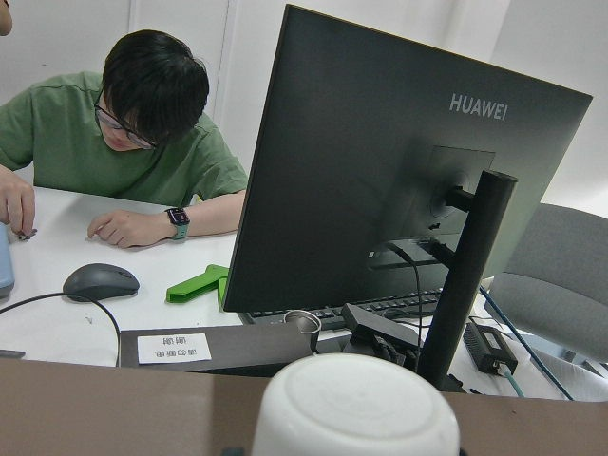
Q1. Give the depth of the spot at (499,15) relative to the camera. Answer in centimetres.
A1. around 154.8 cm

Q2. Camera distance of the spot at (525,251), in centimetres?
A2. around 144.7 cm

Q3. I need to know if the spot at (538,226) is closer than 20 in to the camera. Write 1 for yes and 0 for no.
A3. 0

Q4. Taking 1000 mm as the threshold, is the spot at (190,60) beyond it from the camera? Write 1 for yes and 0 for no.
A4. 0

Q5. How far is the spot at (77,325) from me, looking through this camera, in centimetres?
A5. around 61.8 cm

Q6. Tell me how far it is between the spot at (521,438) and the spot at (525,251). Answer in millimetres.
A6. around 1131 mm

